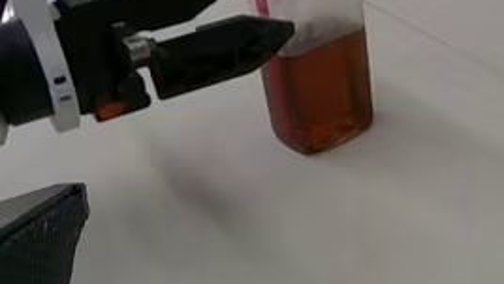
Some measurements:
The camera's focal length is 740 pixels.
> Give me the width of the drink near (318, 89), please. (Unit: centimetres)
The true width of the drink near (318, 89) is 5.7 centimetres.
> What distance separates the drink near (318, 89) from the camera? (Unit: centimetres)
The distance between the lens and the drink near (318, 89) is 40.0 centimetres.
